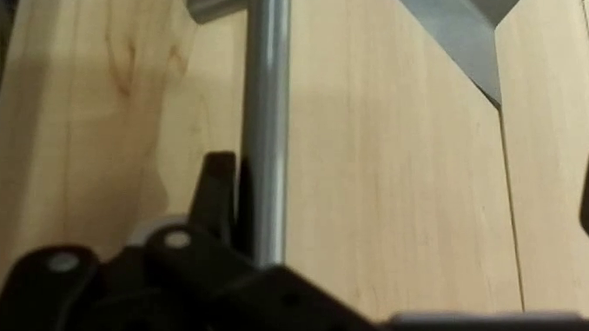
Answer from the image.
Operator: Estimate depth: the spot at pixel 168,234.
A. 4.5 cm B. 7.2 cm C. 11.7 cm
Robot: C
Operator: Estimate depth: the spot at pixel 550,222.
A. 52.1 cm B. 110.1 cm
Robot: A
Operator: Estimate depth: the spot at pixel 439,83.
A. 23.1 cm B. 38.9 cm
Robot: B
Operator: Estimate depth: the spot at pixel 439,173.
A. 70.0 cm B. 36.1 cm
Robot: B
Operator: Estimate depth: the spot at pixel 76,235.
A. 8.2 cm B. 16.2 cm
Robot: B
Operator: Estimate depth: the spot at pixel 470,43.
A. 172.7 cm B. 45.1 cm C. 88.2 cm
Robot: B
